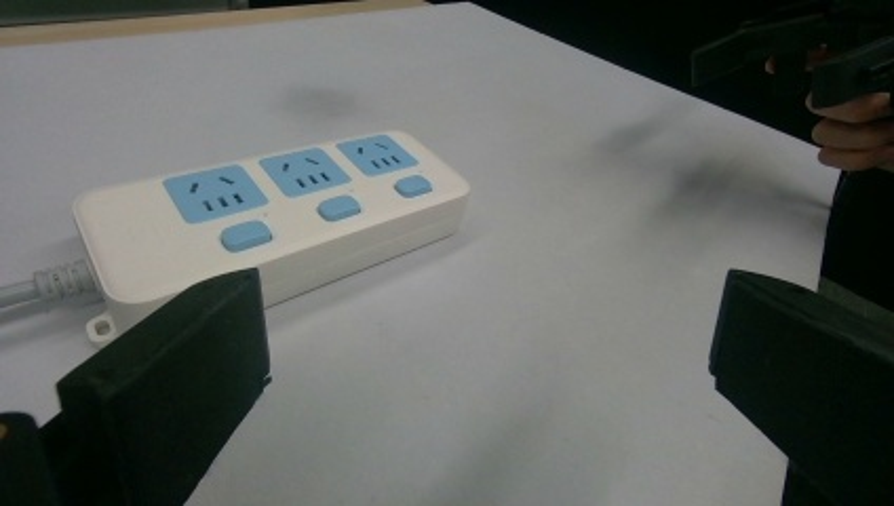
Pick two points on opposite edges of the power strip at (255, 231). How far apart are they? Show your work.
Real span ≈ 16.4 cm
Edges: (94, 268), (466, 183)
Apparent span = sqrt((466 - 94)^2 + (268 - 183)^2) = 382 px
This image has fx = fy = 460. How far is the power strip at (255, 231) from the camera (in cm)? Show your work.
Distance from the camera = focal length * real span / apparent span = 460 * 16.4 / 382 = 19.7 cm
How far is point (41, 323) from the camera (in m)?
0.171
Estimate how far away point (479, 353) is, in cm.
20.1
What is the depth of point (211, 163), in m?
0.264
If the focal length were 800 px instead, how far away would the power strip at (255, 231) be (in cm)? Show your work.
Distance from the camera = focal length * real span / apparent span = 800 * 16.4 / 382 = 34.3 cm
